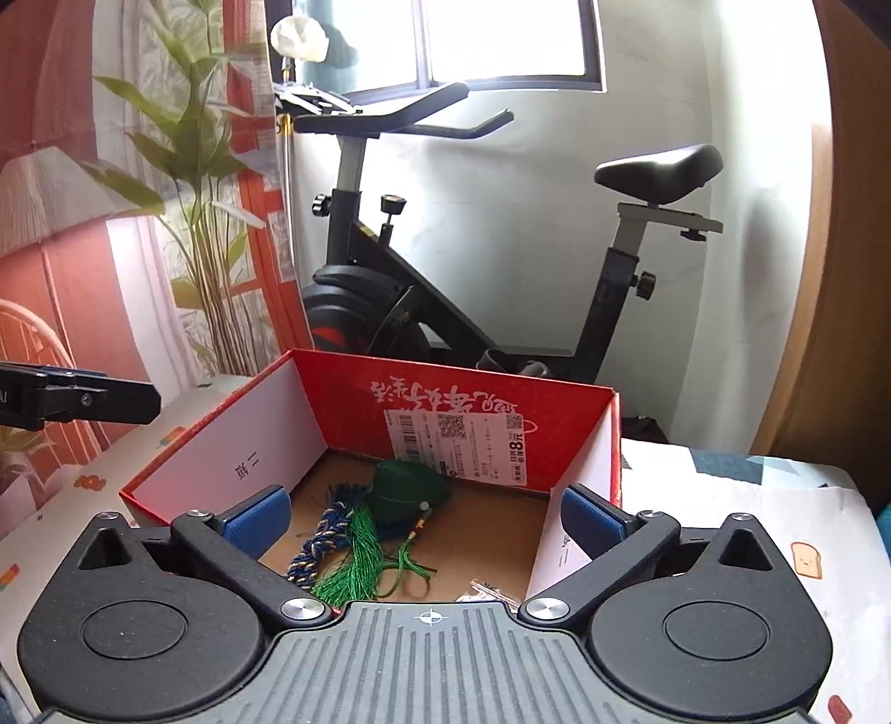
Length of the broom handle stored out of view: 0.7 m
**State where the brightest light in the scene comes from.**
The brightest light comes from the window at the top, which looks washed out to white.

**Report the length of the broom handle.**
The broom handle is 0.7 m long.

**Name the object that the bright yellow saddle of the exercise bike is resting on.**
The exercise bike's saddle is black, not bright yellow, and it is mounted on the bike's seat post.

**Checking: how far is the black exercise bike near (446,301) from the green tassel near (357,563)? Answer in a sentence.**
A string stretched from the black exercise bike near (446,301) to the green tassel near (357,563) would measure 63.8cm.

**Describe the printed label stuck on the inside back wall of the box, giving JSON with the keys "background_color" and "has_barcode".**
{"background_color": "white", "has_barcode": true}

